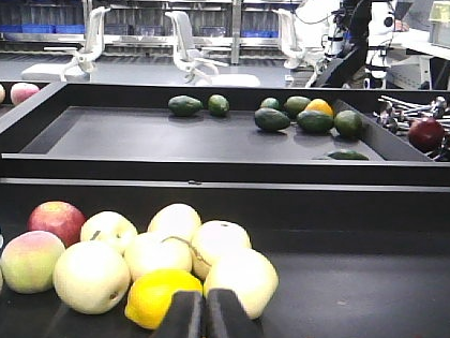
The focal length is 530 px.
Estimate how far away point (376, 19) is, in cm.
220.1
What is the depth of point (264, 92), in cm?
156.2
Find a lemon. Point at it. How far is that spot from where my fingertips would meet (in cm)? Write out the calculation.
Where the fingertips would meet: pixel (202, 329), depth ~ 12.0 cm
Lemon: pixel (150, 298), depth ~ 56.1 cm
Ahead = object depth - fingertip depth = 56.1 - 12.0 = 44.1 cm
Right of the fingertips ~ -5.4 cm
Down from the fingertips ~ 7.7 cm
Distance = sqrt(ahead**2 + right**2 + down**2) = sqrt(44.1**2 + (-5.4)**2 + 7.7**2) = 45.1 cm
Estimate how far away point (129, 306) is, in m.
0.573
